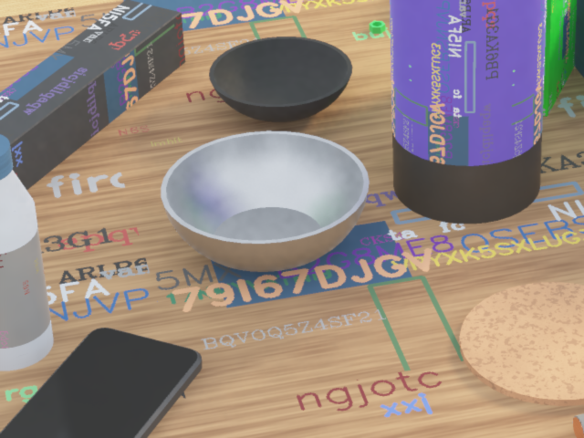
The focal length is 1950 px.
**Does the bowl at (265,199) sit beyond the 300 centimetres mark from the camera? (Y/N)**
N.

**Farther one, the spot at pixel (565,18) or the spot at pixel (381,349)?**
The spot at pixel (565,18).

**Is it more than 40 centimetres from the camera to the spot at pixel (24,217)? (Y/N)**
Y.

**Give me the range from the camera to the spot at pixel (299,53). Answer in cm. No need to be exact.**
128 centimetres.

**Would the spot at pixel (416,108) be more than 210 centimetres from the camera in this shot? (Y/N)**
N.

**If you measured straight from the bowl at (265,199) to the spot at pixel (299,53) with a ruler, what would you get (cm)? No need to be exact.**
16 centimetres.

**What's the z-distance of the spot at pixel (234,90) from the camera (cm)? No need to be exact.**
126 centimetres.

